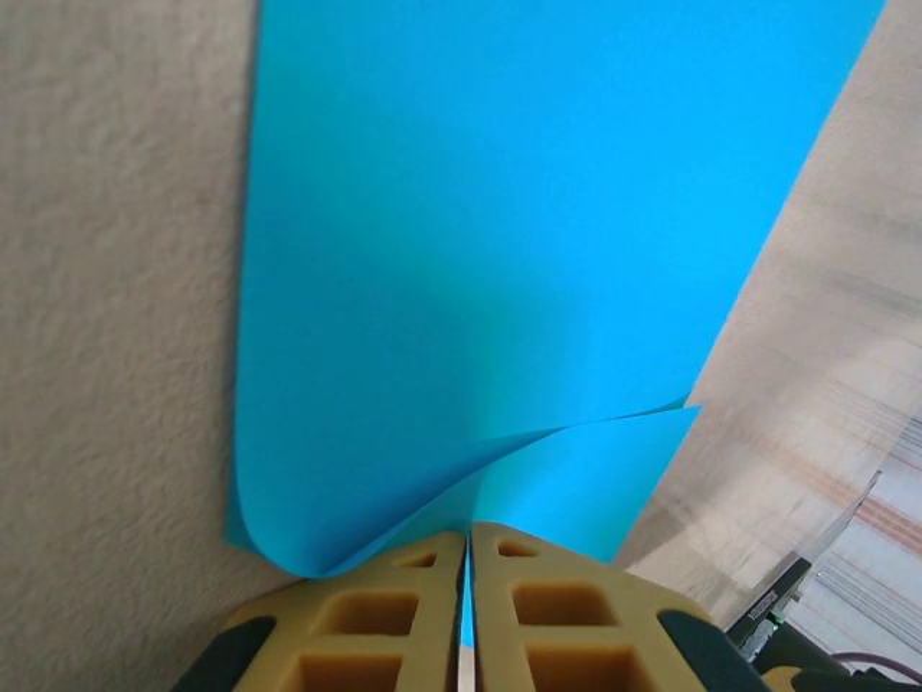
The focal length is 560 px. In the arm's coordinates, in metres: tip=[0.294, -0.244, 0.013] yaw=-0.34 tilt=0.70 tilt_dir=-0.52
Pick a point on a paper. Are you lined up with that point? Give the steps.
Paper: at (513, 202)
Spot straight below the gripper: (457, 544)
Error right in the picture: about 0.008 m
Error up in the picture: about 0.057 m
Picture right, in the arm's axes = (cos(yaw), sin(yaw)) = (cos(-0.34), sin(-0.34)) = (0.943, -0.333)
Picture up, in the arm's axes = (-sin(yaw), cos(yaw)) = (0.333, 0.943)
Move = error right * picture right + error up * picture up = 0.008 * (0.943, -0.333) + 0.057 * (0.333, 0.943) = (0.027, 0.051) m
New position = tip + move = (0.294, -0.244) + (0.027, 0.051) = (0.321, -0.193) m
Length of the move = sqrt(0.027^2 + 0.051^2) = 0.058 m
Lined up (within 0.02 m)? 0.058 >= 0.02, so no
